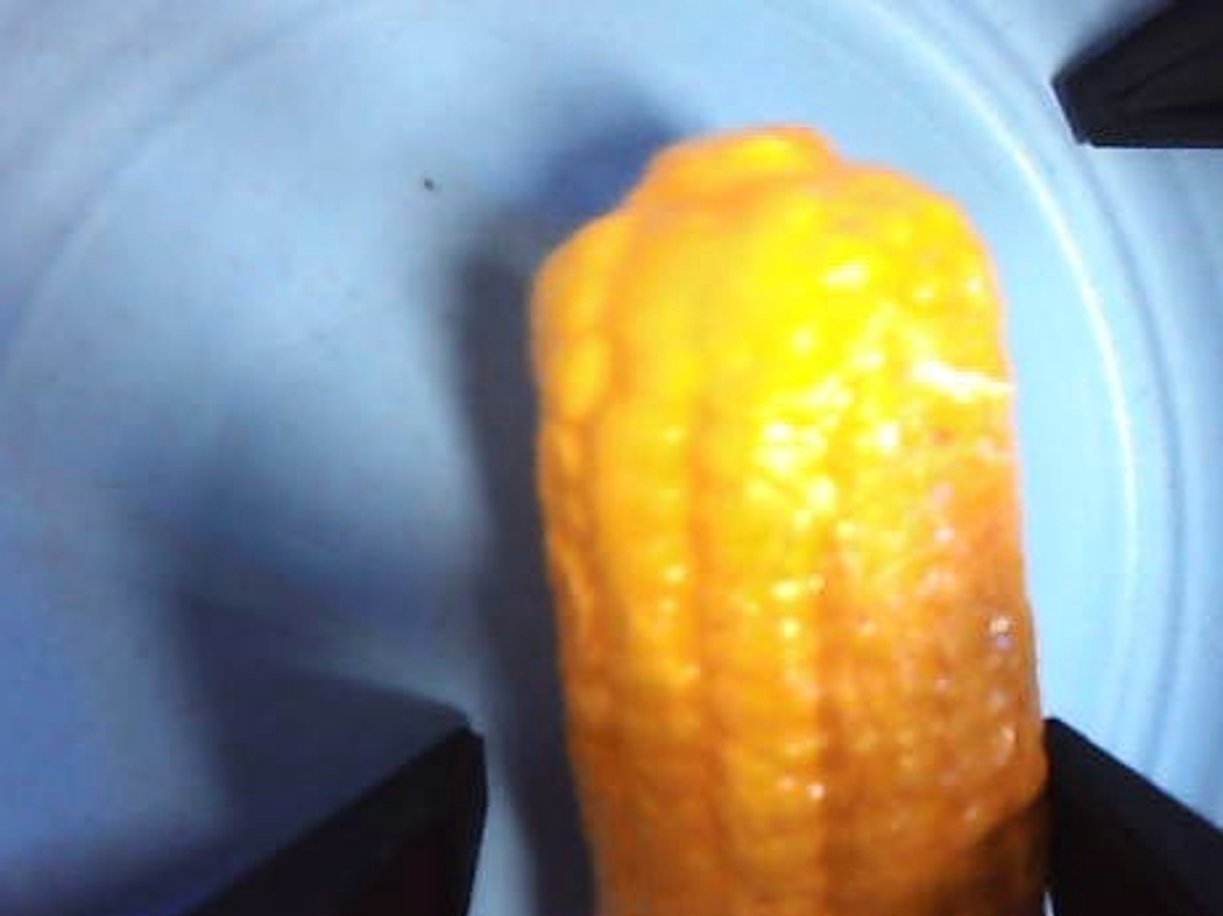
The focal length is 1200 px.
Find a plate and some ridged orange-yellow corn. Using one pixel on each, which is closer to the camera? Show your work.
Plate: pixel (261, 107), depth: about 12.7 cm
Ridged orange-yellow corn: pixel (775, 455), depth: about 9.7 cm
Depths: 9.7 < 12.7
Closer to the camera: ridged orange-yellow corn
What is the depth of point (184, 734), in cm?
12.5
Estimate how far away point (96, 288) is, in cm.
12.1
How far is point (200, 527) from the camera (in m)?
0.127
